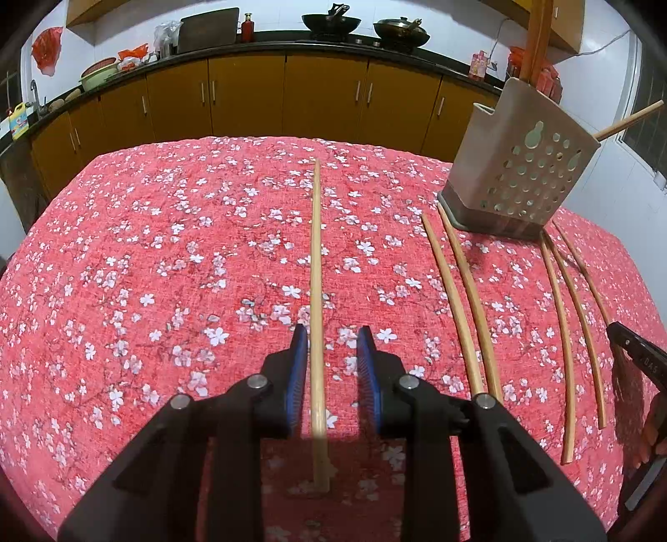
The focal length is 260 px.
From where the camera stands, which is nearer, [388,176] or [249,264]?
[249,264]

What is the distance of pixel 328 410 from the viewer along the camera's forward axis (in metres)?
0.106

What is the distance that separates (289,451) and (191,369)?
0.062 m

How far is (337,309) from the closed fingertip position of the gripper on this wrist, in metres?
0.018

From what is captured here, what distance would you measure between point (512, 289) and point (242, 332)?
7.70 inches

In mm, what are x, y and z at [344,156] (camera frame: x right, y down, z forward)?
(13, -126, 260)

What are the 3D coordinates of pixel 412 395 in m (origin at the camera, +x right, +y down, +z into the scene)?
(0.025, 0.039, 0.072)

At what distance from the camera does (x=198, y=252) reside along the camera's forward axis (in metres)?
0.155

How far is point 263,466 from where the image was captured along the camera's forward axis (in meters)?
0.085

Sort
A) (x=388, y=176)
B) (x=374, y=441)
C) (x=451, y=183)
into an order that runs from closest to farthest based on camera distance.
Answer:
(x=374, y=441) → (x=451, y=183) → (x=388, y=176)

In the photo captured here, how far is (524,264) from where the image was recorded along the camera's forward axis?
0.628ft

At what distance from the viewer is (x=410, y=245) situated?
7.20 inches

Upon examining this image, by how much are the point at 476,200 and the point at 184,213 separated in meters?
0.240

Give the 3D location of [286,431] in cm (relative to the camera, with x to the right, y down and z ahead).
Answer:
(-1.3, 4.7, 6.4)

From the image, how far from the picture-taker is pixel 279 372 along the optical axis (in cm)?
8.4

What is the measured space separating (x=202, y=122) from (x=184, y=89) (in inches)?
8.76

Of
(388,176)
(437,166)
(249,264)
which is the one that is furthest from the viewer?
(437,166)

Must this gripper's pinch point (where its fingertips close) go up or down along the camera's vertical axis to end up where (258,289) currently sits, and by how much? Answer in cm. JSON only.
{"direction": "up", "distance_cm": 2.5}

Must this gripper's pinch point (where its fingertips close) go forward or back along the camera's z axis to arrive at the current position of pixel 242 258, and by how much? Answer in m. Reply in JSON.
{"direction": "forward", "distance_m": 0.025}

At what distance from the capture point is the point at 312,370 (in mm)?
117

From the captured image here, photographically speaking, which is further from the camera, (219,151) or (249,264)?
(219,151)

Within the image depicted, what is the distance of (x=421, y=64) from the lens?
86.1 cm

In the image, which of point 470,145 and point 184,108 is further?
point 184,108

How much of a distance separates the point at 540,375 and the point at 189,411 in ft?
0.650

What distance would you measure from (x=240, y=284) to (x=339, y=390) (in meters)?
0.081

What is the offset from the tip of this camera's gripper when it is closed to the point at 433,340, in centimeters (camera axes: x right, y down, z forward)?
(5.8, 0.4, 0.5)

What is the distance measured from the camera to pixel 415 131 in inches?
45.52
